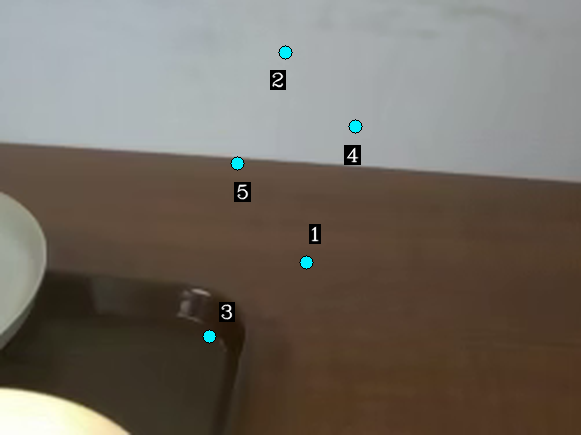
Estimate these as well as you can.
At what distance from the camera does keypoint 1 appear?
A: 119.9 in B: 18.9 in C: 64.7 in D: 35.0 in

B

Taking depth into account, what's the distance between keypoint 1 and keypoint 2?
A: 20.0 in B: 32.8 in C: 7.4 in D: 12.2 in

C

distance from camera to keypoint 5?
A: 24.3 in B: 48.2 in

A

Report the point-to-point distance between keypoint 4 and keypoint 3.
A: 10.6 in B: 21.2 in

A

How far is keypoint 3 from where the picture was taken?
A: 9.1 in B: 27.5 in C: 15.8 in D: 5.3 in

C

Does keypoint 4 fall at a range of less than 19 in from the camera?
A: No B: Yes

A

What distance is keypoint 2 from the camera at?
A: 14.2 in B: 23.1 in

B

